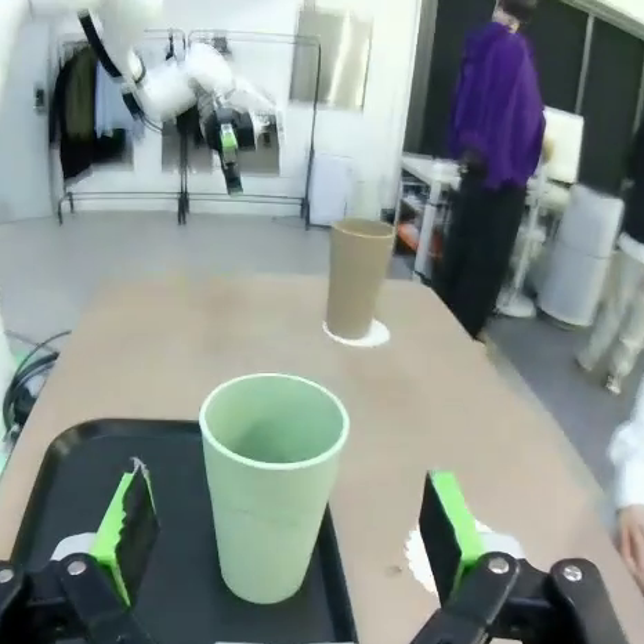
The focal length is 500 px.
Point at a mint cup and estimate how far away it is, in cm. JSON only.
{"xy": [274, 429], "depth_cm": 33.6}
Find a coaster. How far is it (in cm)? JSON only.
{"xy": [379, 335], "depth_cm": 71.3}
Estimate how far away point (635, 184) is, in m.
1.851
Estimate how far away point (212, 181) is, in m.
3.902
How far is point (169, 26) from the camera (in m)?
3.158
